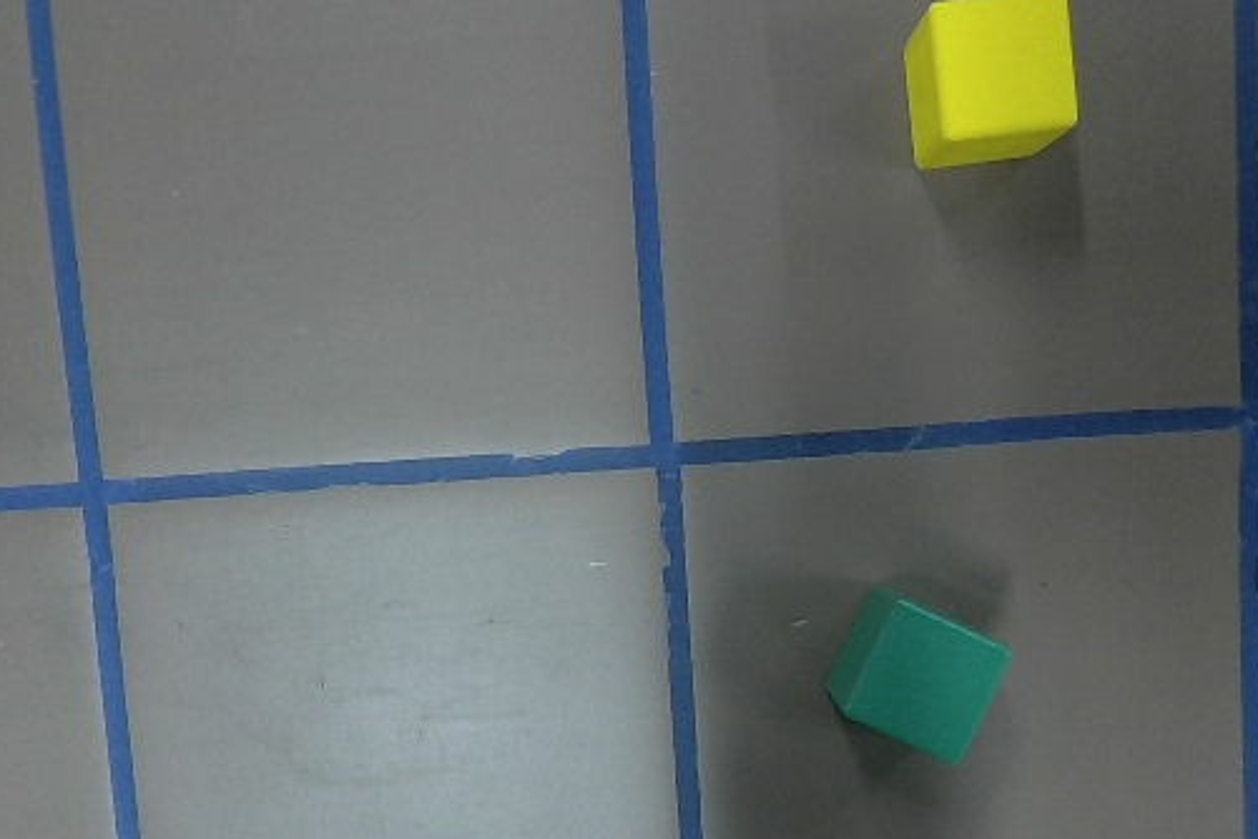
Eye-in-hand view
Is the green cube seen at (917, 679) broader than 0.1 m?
No.

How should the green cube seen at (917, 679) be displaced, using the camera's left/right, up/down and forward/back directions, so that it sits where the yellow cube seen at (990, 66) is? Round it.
Right: 0.02 m, up: 0.22 m, back: 0.03 m.

